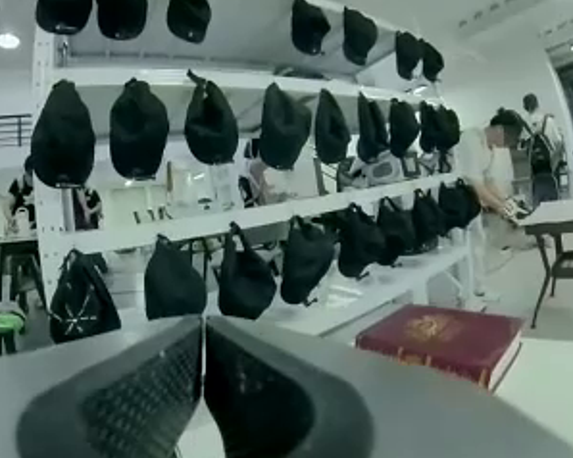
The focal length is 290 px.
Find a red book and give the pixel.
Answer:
(441, 343)

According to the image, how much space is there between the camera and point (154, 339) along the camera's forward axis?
0.283 ft

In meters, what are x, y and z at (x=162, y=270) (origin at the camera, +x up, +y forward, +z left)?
(-0.099, 0.602, 0.266)

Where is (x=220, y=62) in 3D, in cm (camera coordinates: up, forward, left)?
(88.2, 134.5, 32.0)

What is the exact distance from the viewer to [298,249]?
0.837 meters

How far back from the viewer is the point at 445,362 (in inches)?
14.78

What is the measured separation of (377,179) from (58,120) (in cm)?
154.9

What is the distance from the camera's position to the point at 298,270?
0.830 meters

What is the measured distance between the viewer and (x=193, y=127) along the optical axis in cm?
66.2

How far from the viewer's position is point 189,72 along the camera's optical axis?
2.212 feet

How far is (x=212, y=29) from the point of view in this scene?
1038 mm

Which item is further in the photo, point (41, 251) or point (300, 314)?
point (300, 314)

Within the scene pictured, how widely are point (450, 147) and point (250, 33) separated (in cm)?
120.9

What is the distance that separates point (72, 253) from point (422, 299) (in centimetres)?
225.1

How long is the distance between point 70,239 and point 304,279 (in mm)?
614

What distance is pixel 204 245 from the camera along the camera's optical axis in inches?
101.23

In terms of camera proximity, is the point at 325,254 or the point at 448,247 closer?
the point at 325,254
